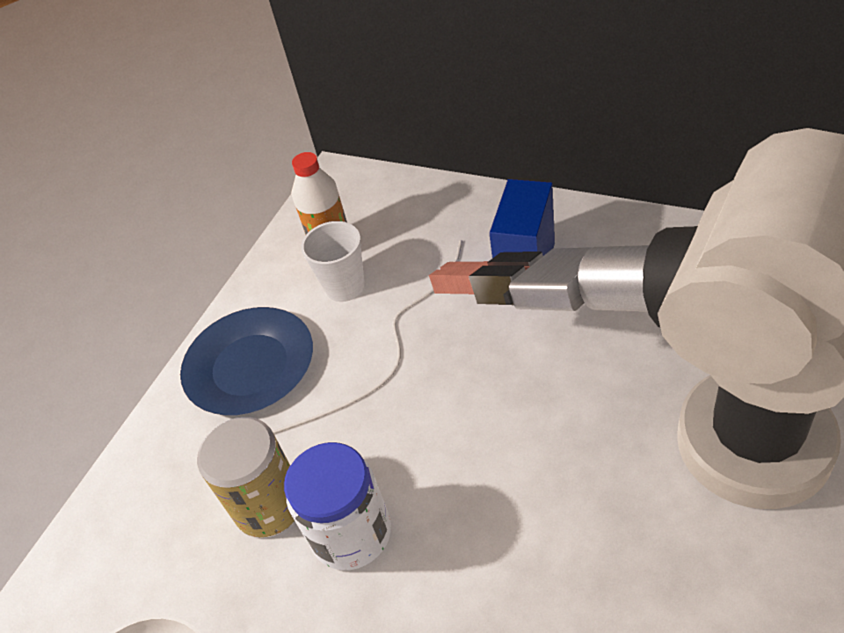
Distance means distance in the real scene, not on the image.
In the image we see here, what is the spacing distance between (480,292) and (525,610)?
0.951 feet

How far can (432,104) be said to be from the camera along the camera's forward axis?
1.056 m

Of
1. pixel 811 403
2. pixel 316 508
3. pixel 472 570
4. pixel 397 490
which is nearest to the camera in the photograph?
pixel 811 403

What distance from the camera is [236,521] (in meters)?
0.796

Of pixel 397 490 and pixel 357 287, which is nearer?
pixel 397 490

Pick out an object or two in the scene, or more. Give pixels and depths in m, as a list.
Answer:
- cup (331, 247): 1.004 m

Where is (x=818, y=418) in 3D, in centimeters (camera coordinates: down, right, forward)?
(9.5, 37.0, 76.6)

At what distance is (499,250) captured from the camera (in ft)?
3.013

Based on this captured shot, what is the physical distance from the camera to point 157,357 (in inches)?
76.98

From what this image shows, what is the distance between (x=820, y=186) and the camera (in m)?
0.554

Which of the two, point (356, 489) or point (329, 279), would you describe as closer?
point (356, 489)

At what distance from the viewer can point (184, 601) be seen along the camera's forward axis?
2.561 feet

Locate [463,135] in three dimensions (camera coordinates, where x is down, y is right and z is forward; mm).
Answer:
(-236, 55, 1075)

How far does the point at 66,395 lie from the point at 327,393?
1.243 m

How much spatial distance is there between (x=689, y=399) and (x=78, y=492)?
64.2 centimetres

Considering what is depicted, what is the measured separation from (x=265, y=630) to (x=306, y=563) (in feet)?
0.231

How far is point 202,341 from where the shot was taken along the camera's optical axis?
977 mm

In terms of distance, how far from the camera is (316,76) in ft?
3.608
